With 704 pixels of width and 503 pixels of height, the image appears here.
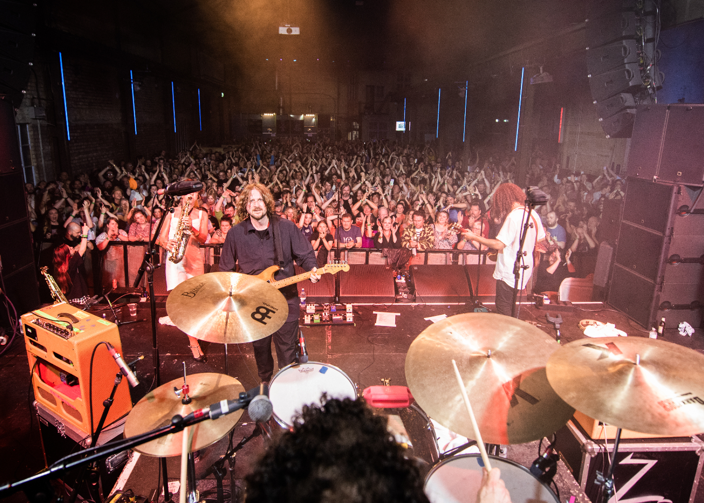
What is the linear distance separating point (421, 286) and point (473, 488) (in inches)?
168

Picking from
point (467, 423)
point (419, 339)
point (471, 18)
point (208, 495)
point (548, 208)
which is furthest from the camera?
point (471, 18)

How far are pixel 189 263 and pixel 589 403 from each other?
3.97 m

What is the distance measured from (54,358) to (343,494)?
3.04 meters

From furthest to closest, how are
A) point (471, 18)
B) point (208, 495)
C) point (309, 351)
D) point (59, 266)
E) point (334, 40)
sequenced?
point (334, 40) → point (471, 18) → point (59, 266) → point (309, 351) → point (208, 495)

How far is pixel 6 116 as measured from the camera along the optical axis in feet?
15.5

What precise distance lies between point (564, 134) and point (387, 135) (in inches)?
665

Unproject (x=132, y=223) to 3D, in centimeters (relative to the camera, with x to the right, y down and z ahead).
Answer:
(-346, -44, 659)

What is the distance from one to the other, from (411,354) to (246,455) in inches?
73.3

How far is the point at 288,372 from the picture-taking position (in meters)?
2.52

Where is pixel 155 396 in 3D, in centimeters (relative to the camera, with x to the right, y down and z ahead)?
(-105, 78, 225)

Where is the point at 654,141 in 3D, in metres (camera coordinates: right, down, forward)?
(3.78, -1.37, 5.24)

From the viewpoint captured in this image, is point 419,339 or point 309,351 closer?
point 419,339

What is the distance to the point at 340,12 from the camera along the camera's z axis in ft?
49.6

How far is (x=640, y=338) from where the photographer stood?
194cm

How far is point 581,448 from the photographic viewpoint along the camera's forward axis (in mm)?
2678

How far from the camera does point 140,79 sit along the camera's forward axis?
47.2ft

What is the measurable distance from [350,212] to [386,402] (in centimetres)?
616

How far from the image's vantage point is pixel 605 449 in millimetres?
2564

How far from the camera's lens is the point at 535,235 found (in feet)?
13.4

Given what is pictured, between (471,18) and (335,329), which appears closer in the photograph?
(335,329)

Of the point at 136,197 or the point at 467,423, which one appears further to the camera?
the point at 136,197

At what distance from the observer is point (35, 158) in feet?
32.3
